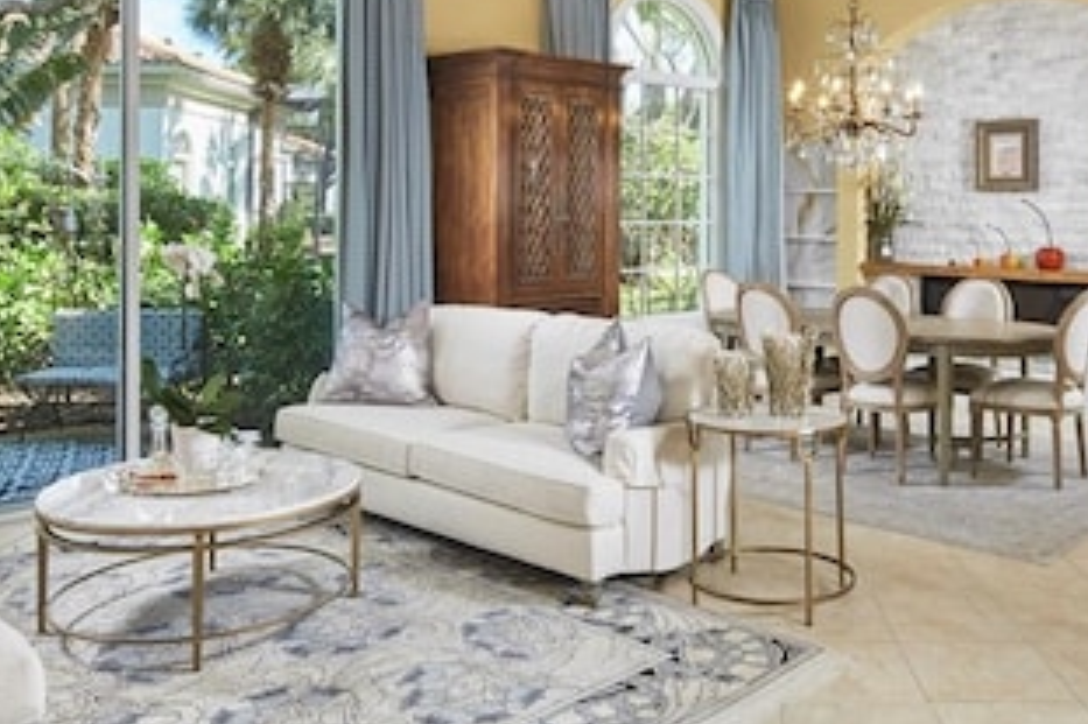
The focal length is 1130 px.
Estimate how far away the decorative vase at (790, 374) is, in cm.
396.3
